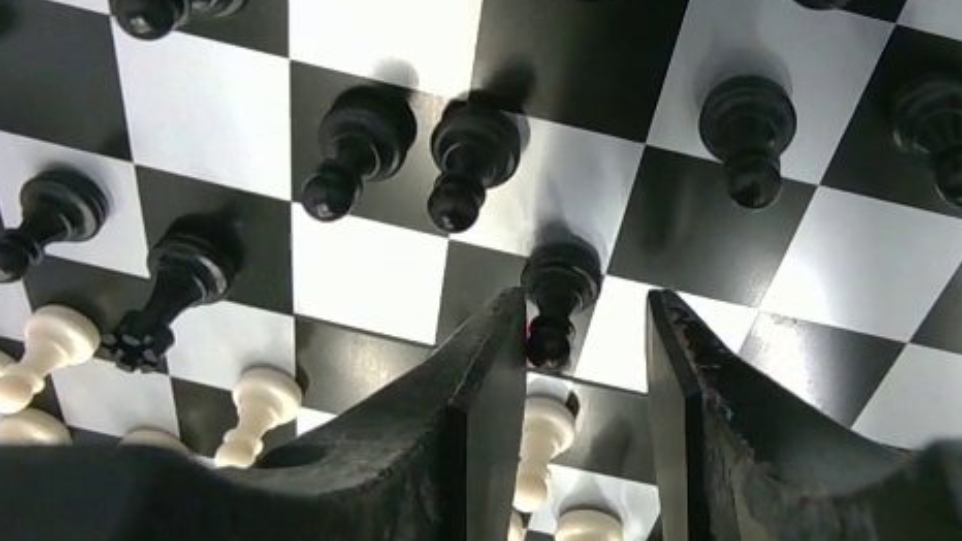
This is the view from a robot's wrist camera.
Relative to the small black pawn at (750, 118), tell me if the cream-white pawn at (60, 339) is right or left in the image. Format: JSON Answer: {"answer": "left"}
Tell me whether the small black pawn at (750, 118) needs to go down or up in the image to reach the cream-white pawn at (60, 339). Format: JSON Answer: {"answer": "down"}
